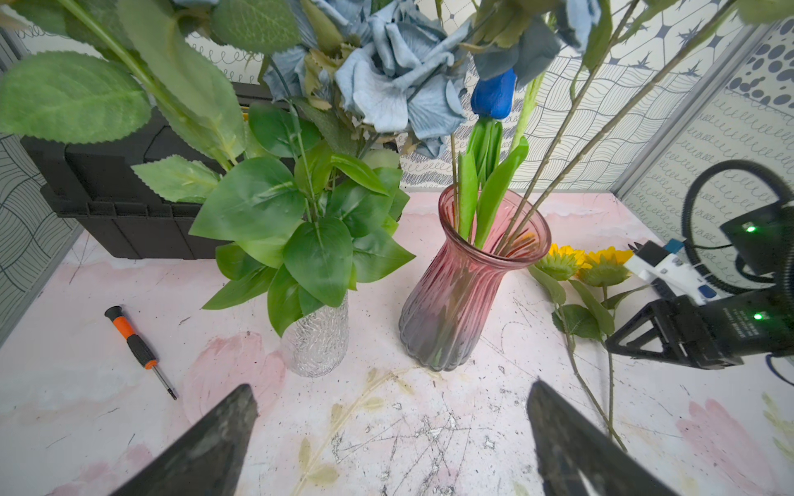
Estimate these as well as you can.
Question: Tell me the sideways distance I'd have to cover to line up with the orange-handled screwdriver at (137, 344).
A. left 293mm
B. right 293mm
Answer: A

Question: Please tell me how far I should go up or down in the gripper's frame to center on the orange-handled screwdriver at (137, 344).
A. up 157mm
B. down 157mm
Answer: B

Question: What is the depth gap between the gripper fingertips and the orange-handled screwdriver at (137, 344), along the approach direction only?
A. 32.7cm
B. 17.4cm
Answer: B

